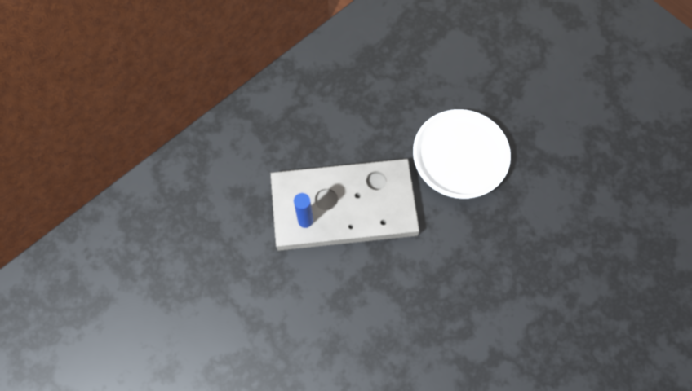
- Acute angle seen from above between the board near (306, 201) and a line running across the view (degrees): 6 degrees
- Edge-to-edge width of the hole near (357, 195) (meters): 0.006 m
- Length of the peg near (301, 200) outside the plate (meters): 0.053 m
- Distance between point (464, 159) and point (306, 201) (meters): 0.176 m
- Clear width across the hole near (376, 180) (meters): 0.019 m
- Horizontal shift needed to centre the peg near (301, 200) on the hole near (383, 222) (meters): 0.072 m
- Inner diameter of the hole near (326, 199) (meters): 0.022 m
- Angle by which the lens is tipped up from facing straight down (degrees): 21 degrees
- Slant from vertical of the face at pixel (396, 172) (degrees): 90 degrees
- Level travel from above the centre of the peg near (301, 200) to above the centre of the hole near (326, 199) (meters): 0.028 m
